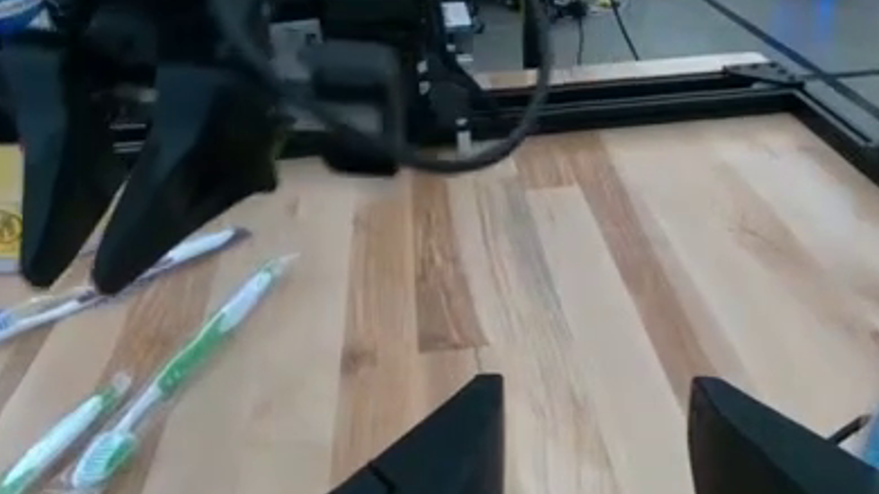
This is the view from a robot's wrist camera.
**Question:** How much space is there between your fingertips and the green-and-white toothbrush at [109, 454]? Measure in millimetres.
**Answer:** 328 mm.

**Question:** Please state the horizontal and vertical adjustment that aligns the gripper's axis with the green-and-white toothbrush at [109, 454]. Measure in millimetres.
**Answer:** Left: 213 mm, down: 147 mm.

